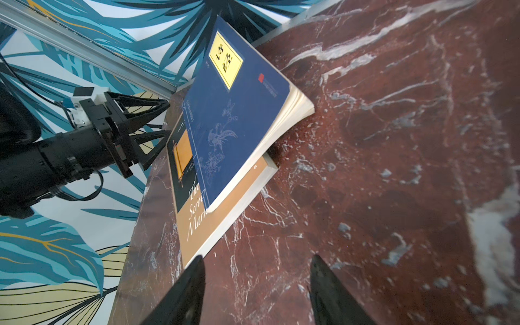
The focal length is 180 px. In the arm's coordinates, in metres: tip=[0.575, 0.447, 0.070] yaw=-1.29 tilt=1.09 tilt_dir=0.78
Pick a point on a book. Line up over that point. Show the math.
Book: at (242, 104)
Where the gripper would land: (300, 260)
Offset right in the image ≈ -0.026 m
Offset up in the image ≈ 0.118 m
Image right, in the arm's axes = (cos(yaw), sin(yaw)) = (cos(-1.29), sin(-1.29)) = (0.277, -0.961)
Image up, in the arm's axes = (-sin(yaw), cos(yaw)) = (0.961, 0.277)
Move = offset right · image right + offset up · image up = -0.026 · (0.277, -0.961) + 0.118 · (0.961, 0.277) = (0.106, 0.058) m
New position = tip + move = (0.575, 0.447) + (0.106, 0.058) = (0.681, 0.505) m
Length of the move = √(0.106² + 0.058²) = 0.121 m
Lined up already (within 0.02 m)? 0.121 ≥ 0.02, so no
